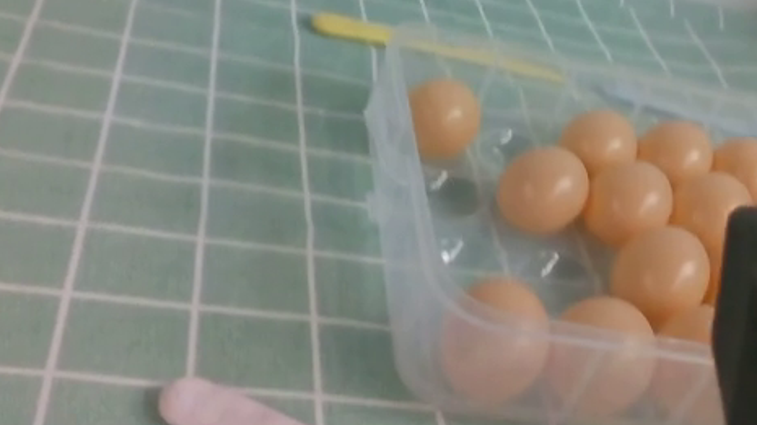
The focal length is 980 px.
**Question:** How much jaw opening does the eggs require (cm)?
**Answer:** 5

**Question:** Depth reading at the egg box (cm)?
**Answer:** 41

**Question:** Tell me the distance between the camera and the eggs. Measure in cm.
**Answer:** 49

